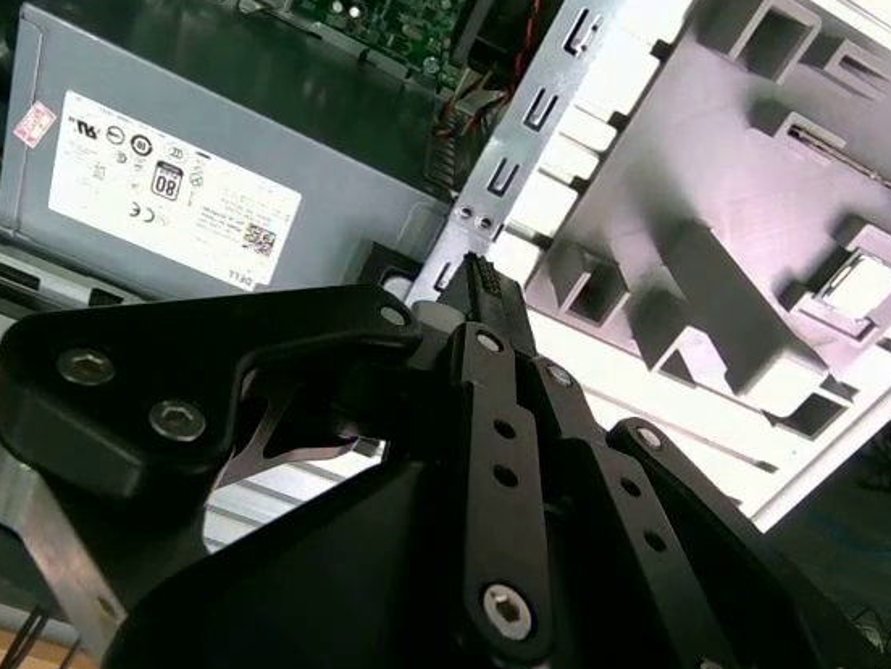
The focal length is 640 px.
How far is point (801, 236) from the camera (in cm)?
37.2
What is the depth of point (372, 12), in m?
0.308
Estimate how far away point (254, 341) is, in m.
0.095
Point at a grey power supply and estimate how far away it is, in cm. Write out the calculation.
Position in the image: (200, 149)
Edges: (9, 122), (424, 172)
Span in pixels = √((424 − 9)² + (172 − 122)²) = 418 px
True span ≈ 13.4 cm
Distance from the camera = focal length × true span / span in pixels = 640 × 13.4 / 418 = 20.5 cm
